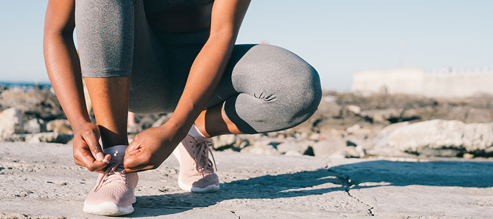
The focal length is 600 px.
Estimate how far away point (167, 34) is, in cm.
142.7
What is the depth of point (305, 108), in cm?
127.6
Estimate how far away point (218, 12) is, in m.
1.235
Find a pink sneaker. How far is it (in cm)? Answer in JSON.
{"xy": [196, 165], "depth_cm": 139.9}
